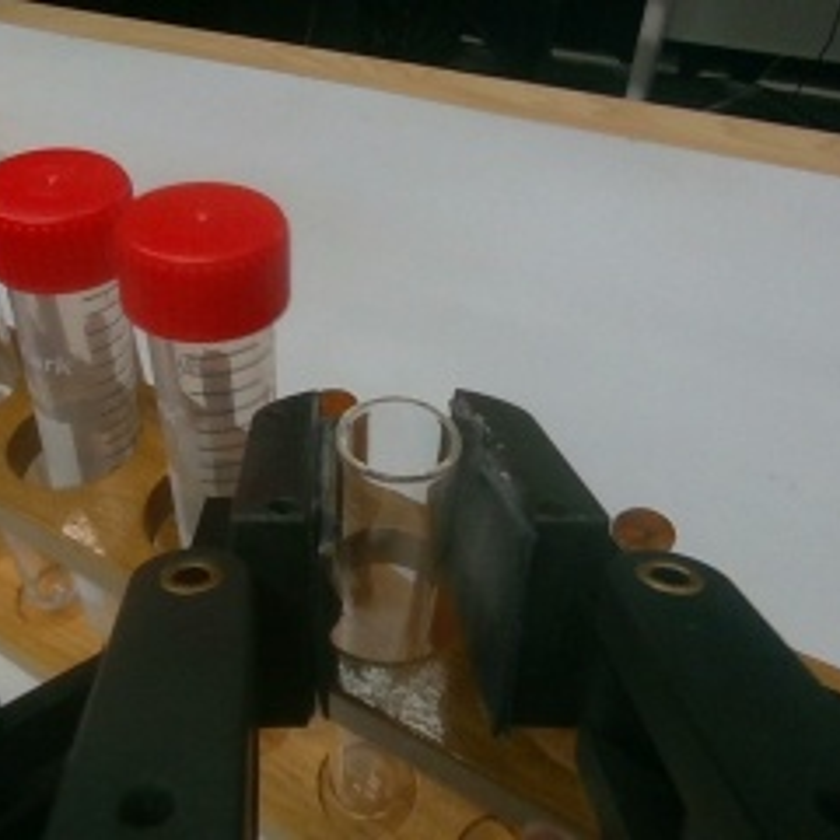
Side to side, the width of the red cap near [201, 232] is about 2cm.
